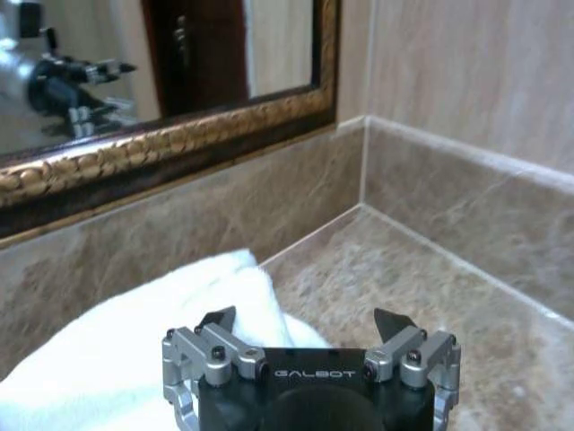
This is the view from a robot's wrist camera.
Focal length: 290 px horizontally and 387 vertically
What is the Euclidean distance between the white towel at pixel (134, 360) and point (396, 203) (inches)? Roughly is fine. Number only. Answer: 16
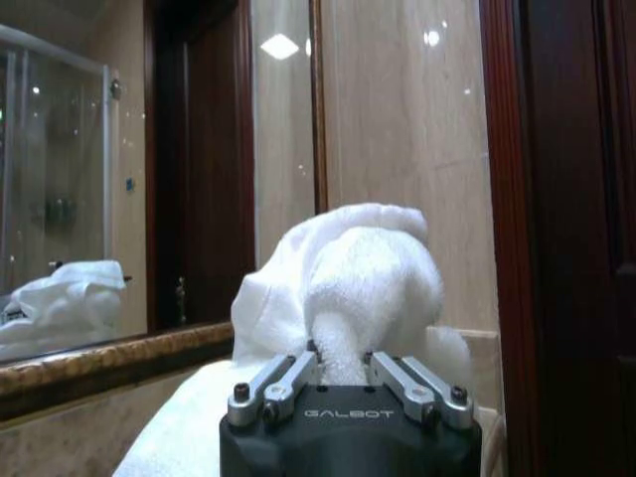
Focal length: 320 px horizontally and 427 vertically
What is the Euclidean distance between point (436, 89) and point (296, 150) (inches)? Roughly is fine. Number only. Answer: 18
